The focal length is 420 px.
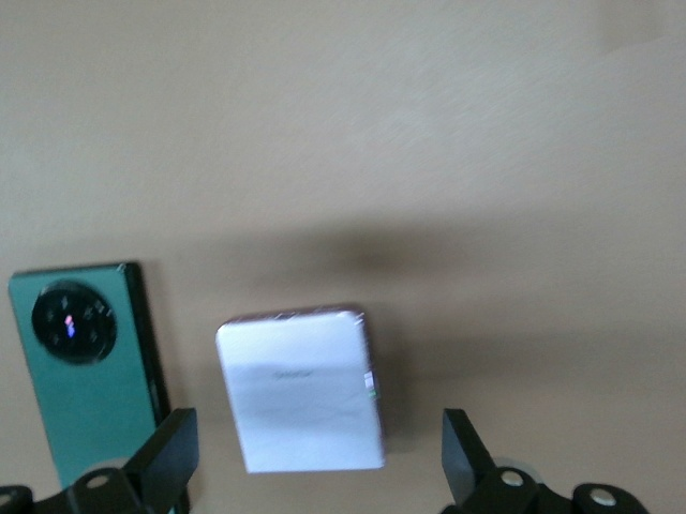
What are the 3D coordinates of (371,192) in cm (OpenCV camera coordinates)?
(1.2, -3.3, 19.9)

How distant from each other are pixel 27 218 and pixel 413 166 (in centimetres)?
20.7

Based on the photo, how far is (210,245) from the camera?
0.703ft

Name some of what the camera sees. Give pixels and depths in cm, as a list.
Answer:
- small squarish pale lilac-white phone (299, 388): 20.7 cm

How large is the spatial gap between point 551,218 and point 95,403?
0.841 feet

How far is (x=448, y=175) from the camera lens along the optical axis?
0.19m

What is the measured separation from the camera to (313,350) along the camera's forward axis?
20.2cm

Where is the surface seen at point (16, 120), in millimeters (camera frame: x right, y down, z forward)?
(-169, -72, 211)

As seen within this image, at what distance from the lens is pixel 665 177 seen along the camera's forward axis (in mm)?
183

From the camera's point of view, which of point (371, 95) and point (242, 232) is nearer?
point (371, 95)

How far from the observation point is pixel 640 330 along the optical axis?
0.649 ft

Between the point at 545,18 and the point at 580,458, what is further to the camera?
the point at 580,458

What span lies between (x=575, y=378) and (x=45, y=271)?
0.28 m

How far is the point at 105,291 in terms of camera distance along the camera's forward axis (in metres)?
0.21

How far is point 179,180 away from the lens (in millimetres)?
209

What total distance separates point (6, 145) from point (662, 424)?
1.193 feet

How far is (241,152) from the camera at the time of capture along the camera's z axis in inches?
7.96

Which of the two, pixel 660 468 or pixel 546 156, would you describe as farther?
pixel 660 468
